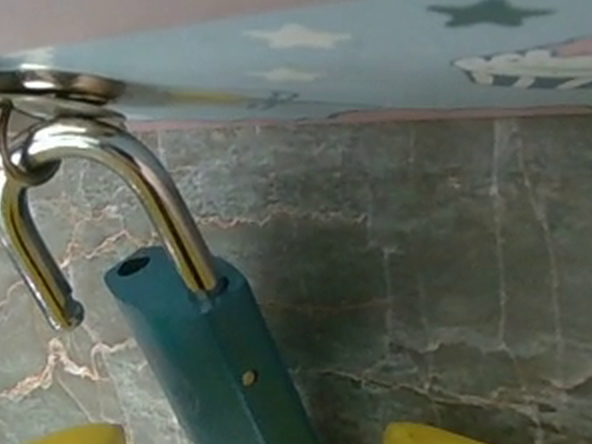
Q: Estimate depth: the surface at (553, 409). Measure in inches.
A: 3.6 in
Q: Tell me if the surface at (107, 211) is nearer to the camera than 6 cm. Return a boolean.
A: false
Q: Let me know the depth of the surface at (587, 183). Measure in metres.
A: 0.088 m
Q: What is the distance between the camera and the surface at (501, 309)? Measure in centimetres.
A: 9.4 cm
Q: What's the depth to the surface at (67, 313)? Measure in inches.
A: 3.7 in
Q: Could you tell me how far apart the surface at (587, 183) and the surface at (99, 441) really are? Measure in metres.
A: 0.060 m
